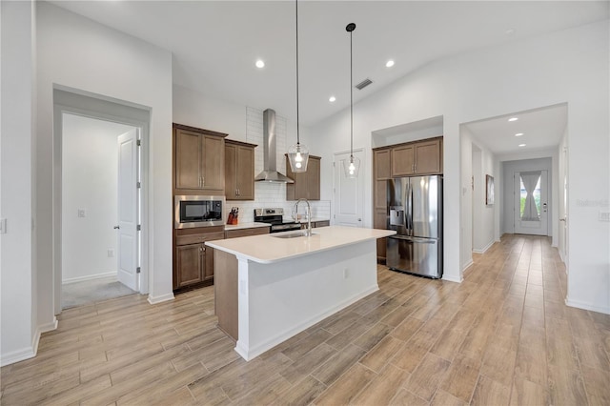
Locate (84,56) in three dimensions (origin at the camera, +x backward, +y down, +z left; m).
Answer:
(-2.62, -1.56, 2.35)

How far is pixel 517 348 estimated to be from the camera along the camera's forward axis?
2.19 metres

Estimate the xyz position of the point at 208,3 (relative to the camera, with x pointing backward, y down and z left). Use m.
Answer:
(-2.62, -2.12, 1.03)

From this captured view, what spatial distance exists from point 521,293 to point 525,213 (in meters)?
7.43

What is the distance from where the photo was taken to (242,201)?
4.86 m

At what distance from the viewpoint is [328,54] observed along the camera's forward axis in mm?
3713

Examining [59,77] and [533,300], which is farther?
[533,300]

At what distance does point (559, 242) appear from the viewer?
19.9 ft

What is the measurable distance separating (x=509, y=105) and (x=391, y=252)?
2851 mm

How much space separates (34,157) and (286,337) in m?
2.83

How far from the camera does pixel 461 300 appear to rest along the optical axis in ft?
10.5

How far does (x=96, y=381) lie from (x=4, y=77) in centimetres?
247

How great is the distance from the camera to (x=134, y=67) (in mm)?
2939

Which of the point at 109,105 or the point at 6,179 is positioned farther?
the point at 109,105

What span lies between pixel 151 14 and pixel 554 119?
6232 mm

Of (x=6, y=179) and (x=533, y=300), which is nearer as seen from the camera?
(x=6, y=179)

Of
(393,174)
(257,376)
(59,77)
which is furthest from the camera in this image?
(393,174)

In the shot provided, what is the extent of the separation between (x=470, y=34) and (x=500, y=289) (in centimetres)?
362

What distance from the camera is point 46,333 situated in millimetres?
2426

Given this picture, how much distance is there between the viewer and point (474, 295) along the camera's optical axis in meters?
3.38

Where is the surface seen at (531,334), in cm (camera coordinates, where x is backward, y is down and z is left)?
(-239, 128, -220)

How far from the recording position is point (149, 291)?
3.33 meters

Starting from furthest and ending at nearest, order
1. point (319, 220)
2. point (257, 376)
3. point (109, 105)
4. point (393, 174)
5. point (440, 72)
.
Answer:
point (319, 220), point (393, 174), point (440, 72), point (109, 105), point (257, 376)
